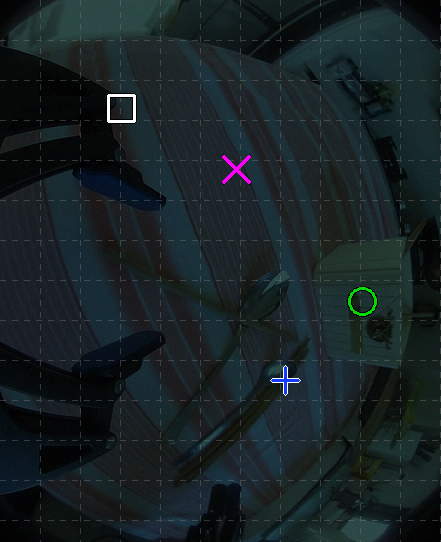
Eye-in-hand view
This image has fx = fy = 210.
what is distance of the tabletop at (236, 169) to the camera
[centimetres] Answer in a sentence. In camera coordinates, the tabletop at (236, 169) has a depth of 20.1 cm.
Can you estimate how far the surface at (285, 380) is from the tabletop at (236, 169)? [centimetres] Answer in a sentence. The straight-line distance between the tabletop at (236, 169) and the surface at (285, 380) is 23.8 cm.
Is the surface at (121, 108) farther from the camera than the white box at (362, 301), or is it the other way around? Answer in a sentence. Comparing how far the surface at (121, 108) and the white box at (362, 301) are from the camera, the farther is the white box at (362, 301).
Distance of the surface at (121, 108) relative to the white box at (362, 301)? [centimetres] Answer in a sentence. The white box at (362, 301) and the surface at (121, 108) sit about 33.0 cm from each other.
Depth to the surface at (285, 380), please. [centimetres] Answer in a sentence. Along the camera's viewing axis, the surface at (285, 380) is 20.5 cm out.
